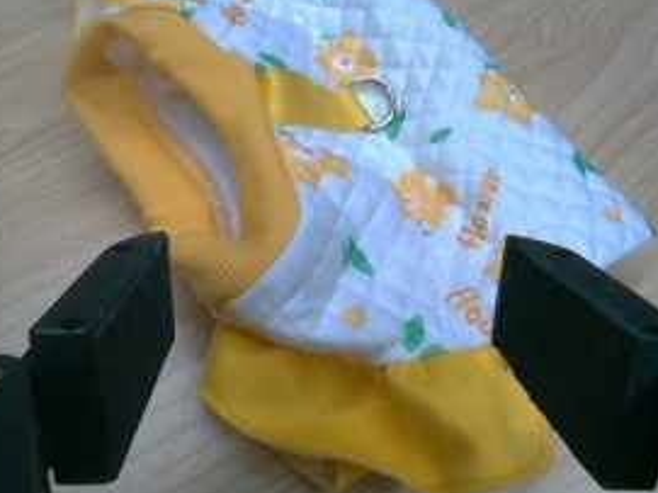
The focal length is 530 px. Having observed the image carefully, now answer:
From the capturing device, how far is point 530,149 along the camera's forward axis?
7.58 inches

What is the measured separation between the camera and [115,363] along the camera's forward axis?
0.072 meters

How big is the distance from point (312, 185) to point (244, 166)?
0.022m

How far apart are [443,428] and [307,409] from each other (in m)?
0.037

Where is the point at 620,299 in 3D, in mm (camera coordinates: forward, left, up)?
(80, -42, -8)

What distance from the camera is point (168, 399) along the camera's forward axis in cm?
15.5

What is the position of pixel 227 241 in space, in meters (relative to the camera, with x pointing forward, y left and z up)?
(0.143, 0.028, 0.001)

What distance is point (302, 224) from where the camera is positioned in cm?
14.6

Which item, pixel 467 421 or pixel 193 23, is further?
pixel 193 23

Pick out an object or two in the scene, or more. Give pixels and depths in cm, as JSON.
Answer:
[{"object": "garment", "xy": [377, 180], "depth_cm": 17.7}, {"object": "ruffle", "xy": [341, 401], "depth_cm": 14.9}]

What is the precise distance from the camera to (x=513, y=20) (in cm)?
27.5

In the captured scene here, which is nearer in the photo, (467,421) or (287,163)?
(467,421)

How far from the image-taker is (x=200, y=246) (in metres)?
0.140

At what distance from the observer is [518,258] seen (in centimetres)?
9.8

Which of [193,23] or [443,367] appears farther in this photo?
[193,23]

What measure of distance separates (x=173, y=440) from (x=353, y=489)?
0.174 feet

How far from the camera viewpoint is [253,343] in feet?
0.482

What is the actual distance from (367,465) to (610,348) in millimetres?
77
